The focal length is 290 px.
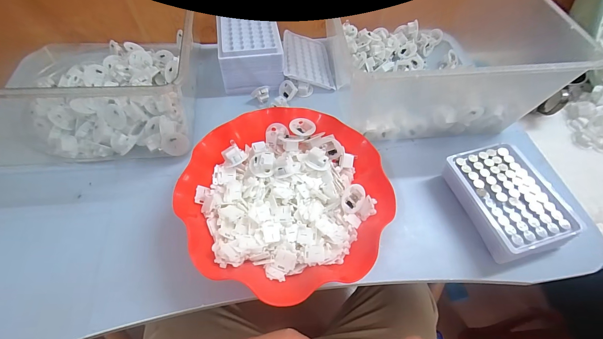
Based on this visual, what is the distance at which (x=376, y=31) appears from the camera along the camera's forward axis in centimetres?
53.9

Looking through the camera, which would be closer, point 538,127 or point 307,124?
point 307,124

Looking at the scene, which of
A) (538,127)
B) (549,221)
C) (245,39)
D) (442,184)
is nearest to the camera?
(549,221)

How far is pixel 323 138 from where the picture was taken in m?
0.351

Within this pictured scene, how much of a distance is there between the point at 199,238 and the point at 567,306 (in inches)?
27.53

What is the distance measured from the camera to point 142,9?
1.637ft

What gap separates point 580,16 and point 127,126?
769mm

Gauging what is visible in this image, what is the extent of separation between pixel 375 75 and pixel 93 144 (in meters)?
0.433

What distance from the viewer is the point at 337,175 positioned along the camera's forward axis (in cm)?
34.3

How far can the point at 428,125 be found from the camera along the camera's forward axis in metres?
0.416

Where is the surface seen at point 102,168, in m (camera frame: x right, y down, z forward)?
(-0.266, -0.001, 0.382)

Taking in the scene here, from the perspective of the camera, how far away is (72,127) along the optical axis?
1.266ft

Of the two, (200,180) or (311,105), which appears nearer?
(200,180)

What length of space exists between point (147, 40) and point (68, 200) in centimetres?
33.4

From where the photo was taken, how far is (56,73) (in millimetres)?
446

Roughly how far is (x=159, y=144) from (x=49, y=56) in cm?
31.6

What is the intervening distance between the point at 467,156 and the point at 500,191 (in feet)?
0.183

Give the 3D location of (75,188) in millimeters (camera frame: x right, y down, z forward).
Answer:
(-284, 24, 358)

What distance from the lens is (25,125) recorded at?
1.300 ft

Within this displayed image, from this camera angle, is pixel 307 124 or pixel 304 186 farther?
pixel 307 124

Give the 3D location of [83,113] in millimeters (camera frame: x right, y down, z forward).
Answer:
(-294, -76, 385)

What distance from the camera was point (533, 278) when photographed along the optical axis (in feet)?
1.069

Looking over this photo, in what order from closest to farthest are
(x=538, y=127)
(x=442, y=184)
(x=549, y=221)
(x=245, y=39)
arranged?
(x=549, y=221) < (x=442, y=184) < (x=245, y=39) < (x=538, y=127)
